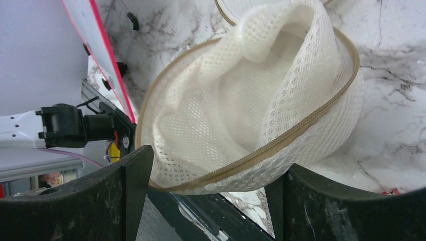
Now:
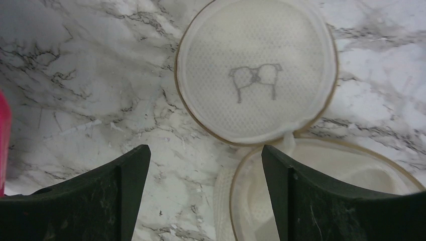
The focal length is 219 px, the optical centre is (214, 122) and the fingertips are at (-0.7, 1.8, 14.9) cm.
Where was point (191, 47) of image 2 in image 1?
out of view
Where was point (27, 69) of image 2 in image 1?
[150, 30]
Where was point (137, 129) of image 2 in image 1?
[202, 42]
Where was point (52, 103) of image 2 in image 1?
[160, 48]
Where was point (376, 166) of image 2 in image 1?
out of view
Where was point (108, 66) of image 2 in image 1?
[184, 1]
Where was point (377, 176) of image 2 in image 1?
out of view
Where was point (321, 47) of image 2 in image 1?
out of view
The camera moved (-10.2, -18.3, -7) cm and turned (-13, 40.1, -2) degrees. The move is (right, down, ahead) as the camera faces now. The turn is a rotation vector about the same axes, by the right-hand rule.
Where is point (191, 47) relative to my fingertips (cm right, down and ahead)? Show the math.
In image 1: out of view, so can't triangulate
Depth by eye ≈ 23.4 cm
Right of the camera = (x - centre x) · depth / focal length = (191 - 214) · 23.4 / 219 = -2.5 cm
Down from the camera = (y - centre y) · depth / focal length = (47 - 122) · 23.4 / 219 = -8.0 cm
From the fingertips = (right, down, depth) - fingertips = (-2.5, -8.0, 23.4) - (-0.7, 1.8, 14.9) = (-1.8, -9.8, 8.5) cm
Would closing now pinch that exact spot? no
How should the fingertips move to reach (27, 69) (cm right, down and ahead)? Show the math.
In image 1: (150, 30)
Lens distortion: small
Corrected for the turn = (150, 30) rotated by (13, -40.1, 2) degrees = (-163, -164)
Shift in y = -164 - 69 = -233 px
Pixels from centre = -164 - 122 = -286 px
Depth = (focal length · move down - pixels from centre · move ahead) / shift = (219 · (-18.3) - (-286) · (-7)) / (-233) = (-4007.7 - 2002) / (-233) = -6009.7 / (-233) = 25.8 cm
Right of the camera ≈ -22.4 cm
Down from the camera ≈ -6.4 cm
From the fingertips = (right, down, depth) - fingertips = (-22.4, -6.4, 25.8) - (-0.7, 1.8, 14.9) = (-21.7, -8.2, 10.9) cm
Would closing now pinch that exact spot? no
